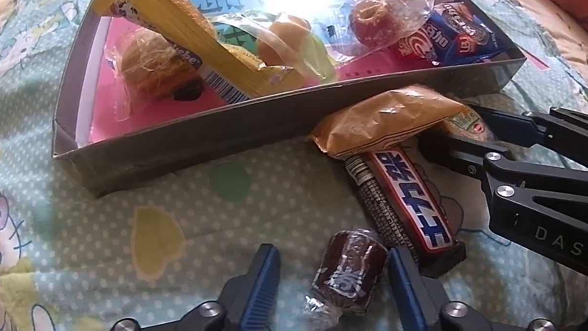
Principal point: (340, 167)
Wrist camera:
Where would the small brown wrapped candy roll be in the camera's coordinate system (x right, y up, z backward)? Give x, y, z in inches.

(0.2, -1.4, -4.1)

